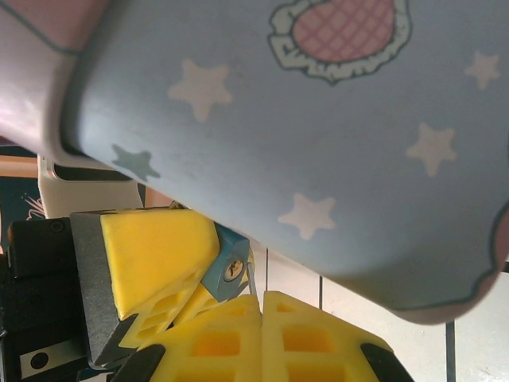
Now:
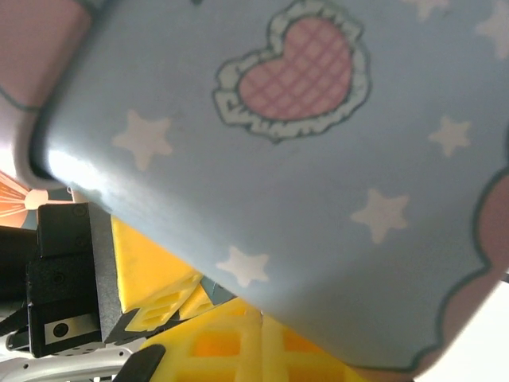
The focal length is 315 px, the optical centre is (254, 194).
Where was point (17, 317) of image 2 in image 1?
out of view
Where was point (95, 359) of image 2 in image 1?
out of view
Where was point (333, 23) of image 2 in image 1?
out of view
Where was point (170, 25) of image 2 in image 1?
out of view
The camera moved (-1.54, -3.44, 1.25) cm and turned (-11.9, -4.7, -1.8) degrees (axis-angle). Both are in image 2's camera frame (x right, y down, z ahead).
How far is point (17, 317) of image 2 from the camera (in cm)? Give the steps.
Match in image 1: out of view, so can't triangulate
Depth by eye ≈ 20.6 cm
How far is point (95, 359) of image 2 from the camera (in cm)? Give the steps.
Match in image 1: out of view, so can't triangulate
Depth by eye ≈ 40.6 cm
